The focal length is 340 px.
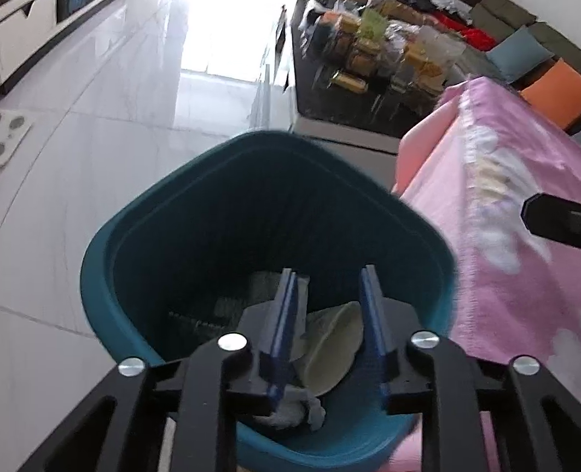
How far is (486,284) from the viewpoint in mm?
143

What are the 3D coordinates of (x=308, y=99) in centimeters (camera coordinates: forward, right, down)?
(78.5, 4.0, -33.8)

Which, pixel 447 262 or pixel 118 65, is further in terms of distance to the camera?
pixel 118 65

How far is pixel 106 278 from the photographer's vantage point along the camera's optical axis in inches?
5.72

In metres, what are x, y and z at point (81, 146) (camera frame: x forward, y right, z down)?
(0.994, -0.751, -0.284)

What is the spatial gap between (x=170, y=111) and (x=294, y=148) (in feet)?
3.931

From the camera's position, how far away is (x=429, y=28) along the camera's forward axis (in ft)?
2.901

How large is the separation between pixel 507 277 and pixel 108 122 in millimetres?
1324

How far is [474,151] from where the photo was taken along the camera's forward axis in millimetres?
222

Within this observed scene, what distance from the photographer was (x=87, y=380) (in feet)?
2.023

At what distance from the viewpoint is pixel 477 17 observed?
6.872 ft

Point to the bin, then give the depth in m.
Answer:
[195, 232], 0.232 m

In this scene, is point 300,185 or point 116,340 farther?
point 300,185

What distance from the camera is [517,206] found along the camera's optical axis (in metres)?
0.187

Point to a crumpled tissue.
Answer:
(294,412)

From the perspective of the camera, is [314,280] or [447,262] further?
[314,280]

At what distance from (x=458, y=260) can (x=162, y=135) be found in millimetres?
1198

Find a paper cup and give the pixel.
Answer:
(329, 344)

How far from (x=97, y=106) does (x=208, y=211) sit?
1258 millimetres

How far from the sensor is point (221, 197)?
23.3cm
